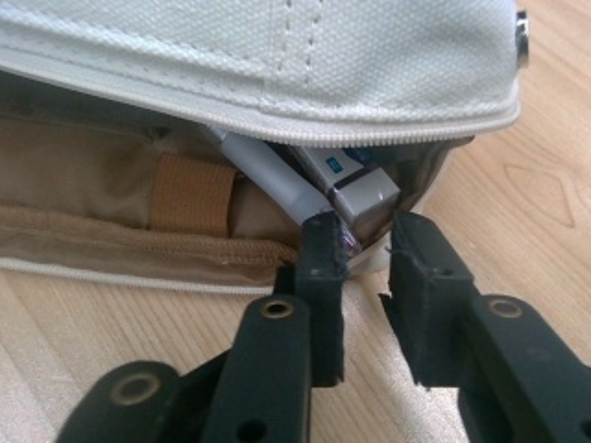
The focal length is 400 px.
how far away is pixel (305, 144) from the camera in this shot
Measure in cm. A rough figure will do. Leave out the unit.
8
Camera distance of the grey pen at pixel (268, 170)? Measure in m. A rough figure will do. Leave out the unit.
0.10
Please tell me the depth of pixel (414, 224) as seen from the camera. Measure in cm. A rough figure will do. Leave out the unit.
9
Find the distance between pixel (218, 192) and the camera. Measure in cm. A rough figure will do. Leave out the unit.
13
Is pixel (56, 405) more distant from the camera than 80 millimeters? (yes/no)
yes
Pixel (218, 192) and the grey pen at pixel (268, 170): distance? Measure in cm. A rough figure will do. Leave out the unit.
3
